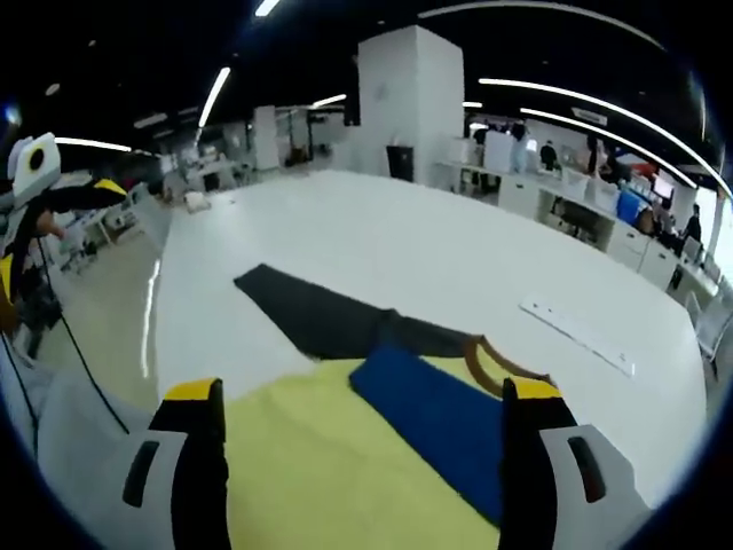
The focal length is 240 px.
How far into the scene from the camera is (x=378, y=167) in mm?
2971

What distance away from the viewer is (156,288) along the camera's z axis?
0.45 m

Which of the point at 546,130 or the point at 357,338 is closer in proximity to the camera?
the point at 357,338

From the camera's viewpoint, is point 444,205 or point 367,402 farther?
point 444,205

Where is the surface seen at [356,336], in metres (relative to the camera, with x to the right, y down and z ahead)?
(-0.007, 0.087, 0.341)

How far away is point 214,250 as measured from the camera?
24.05 inches

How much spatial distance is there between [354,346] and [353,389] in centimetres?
6.9

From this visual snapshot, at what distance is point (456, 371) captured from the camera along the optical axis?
0.28m

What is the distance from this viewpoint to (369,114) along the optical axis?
2.73m

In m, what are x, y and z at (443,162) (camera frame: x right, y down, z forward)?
(0.907, -1.259, 2.382)

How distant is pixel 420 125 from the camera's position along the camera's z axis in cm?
228.8

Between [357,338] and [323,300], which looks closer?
[357,338]

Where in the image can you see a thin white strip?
(578,331)

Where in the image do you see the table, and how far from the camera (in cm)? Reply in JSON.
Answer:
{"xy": [458, 253], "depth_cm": 54.7}

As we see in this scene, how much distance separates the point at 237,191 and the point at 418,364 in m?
1.49

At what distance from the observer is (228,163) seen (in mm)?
4672

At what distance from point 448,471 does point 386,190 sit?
3.537 ft

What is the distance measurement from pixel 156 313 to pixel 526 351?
68.4 cm

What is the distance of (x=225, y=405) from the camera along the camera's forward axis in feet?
0.77
